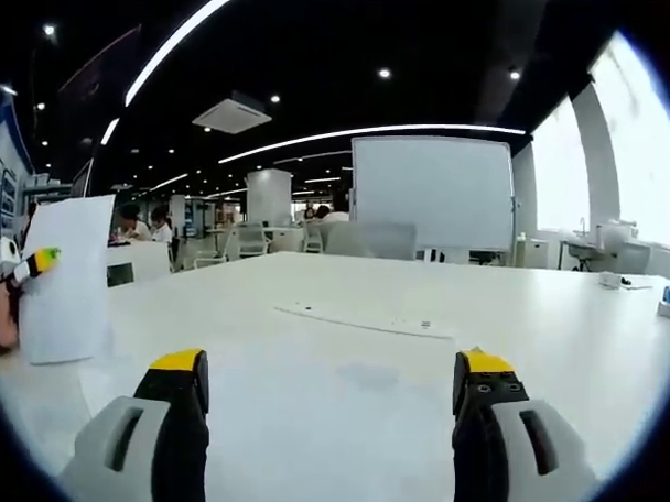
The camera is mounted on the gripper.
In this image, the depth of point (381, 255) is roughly 1.02 meters.
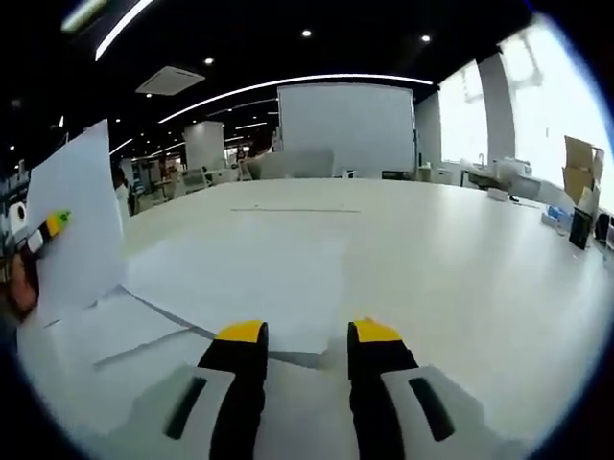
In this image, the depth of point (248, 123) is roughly 4.70 meters.
